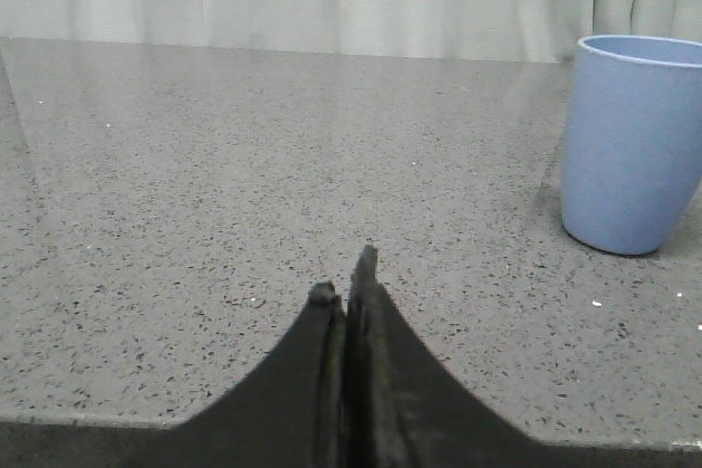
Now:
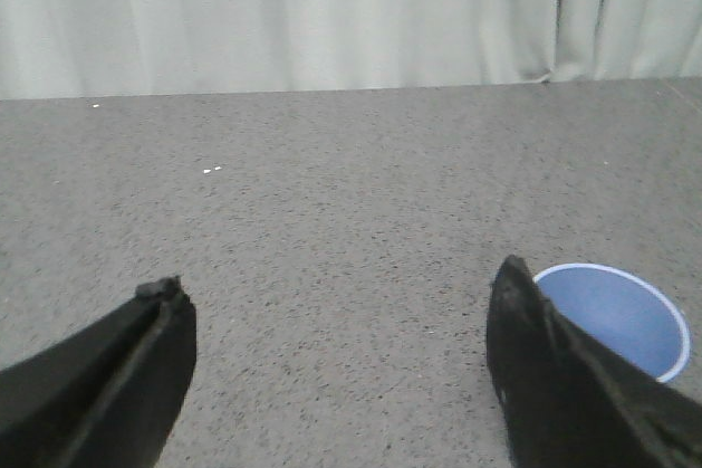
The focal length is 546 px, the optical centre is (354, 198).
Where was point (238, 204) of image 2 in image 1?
[283, 101]
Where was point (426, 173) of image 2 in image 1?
[466, 97]
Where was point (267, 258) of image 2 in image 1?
[309, 127]
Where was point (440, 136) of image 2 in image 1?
[479, 81]
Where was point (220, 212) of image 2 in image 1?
[266, 103]
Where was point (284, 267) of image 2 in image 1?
[325, 132]
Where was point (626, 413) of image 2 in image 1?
on the gripper
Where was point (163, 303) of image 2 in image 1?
on the gripper
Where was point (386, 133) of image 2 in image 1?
[427, 77]
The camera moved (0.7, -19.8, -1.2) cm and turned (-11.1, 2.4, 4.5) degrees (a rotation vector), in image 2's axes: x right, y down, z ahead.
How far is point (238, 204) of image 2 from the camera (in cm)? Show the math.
In image 1: (283, 101)
Lens distortion: small
Without the rotation = (283, 101) rotated by (11.1, -2.4, -4.5) degrees = (243, -7)
Disparity in y = -7 - 204 = -211 px
Pixels from centre = -7 - 198 = -205 px
Depth = (focal length * move down - pixels from centre * move ahead) / disparity = (546 * (-19.8) - (-205) * (-1.2)) / (-211) = (-10810.8 - 246) / (-211) = -11056.8 / (-211) = 52.4 cm
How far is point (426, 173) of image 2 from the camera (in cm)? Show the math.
In image 1: (466, 97)
Lens distortion: small
Without the rotation = (466, 97) rotated by (11.1, -2.4, -4.5) degrees = (435, -25)
Disparity in y = -25 - 173 = -198 px
Pixels from centre = -25 - 198 = -223 px
Depth = (focal length * move down - pixels from centre * move ahead) / disparity = (546 * (-19.8) - (-223) * (-1.2)) / (-198) = (-10810.8 - 267.6) / (-198) = -11078.4 / (-198) = 56.0 cm
